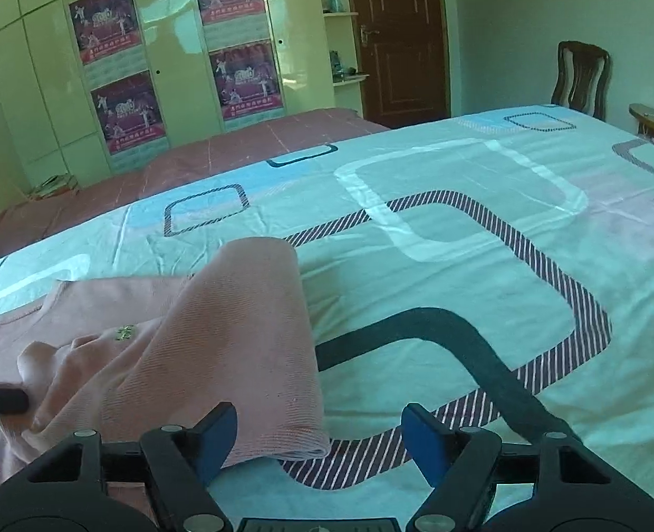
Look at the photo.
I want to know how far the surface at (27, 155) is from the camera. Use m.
Estimated at 1.921 m.
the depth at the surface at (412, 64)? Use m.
2.890 m, roughly.
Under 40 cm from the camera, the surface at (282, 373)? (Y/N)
Y.
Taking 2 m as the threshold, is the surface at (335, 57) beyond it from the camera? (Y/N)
Y.
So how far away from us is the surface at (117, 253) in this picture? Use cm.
Around 41.4 cm.
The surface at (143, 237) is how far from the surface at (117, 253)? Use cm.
My estimate is 3.6 cm.
